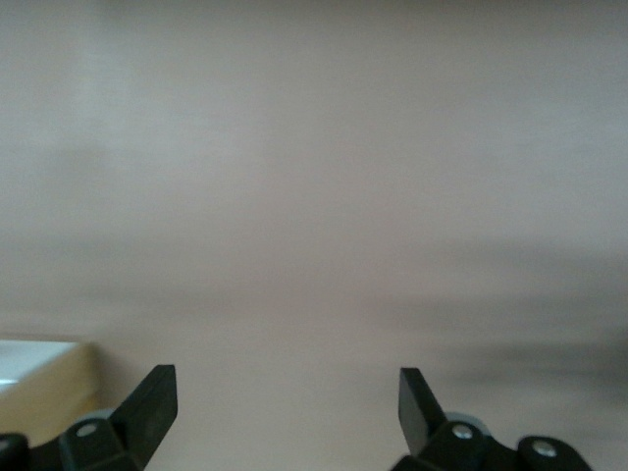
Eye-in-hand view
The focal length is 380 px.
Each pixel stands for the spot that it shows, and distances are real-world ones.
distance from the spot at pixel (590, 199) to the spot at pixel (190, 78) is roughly 50.7 cm
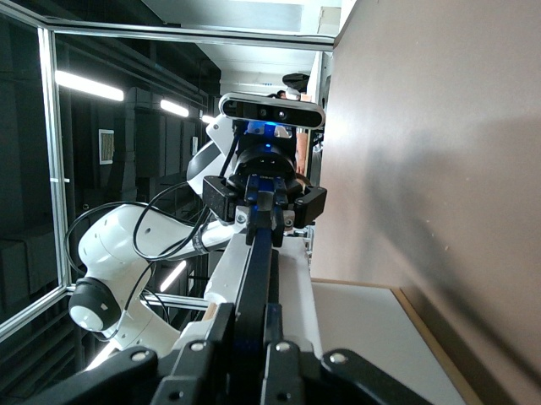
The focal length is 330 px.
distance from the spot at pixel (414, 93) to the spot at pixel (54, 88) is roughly 147.0 cm
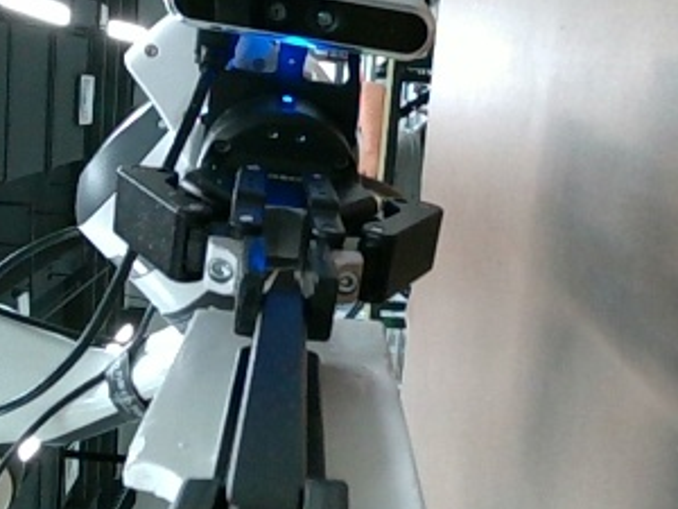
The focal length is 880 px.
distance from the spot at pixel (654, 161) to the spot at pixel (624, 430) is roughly 12.8 cm
